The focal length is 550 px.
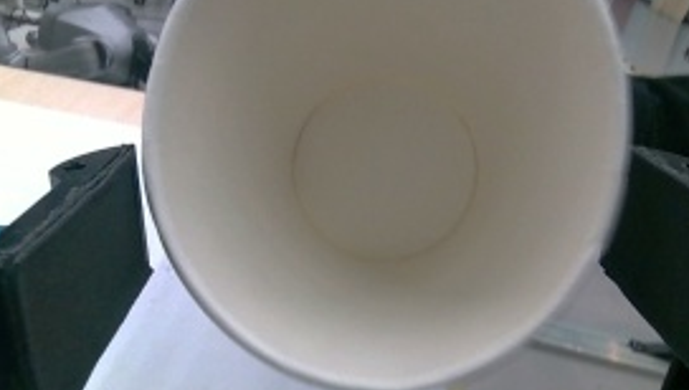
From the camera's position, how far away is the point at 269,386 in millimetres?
283

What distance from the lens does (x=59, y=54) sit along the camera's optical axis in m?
1.702

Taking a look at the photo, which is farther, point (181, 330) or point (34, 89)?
point (34, 89)

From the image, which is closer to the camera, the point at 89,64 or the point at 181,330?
the point at 181,330

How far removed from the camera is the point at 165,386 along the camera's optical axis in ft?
0.888

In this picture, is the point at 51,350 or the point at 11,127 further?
the point at 11,127

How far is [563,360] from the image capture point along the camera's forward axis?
130.1 centimetres

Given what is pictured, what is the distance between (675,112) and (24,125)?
48.4cm

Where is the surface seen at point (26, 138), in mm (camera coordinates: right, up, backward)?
(-260, 47, -437)

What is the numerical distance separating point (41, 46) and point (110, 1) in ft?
3.557

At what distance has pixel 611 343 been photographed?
4.555ft

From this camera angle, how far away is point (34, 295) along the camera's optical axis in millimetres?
63

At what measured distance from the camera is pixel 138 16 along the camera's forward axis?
8.809ft

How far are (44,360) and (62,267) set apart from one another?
11 mm

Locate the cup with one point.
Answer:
(383, 130)

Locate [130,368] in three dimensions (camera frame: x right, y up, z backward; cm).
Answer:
(-10.7, -8.6, -27.4)

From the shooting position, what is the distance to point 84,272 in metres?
0.073
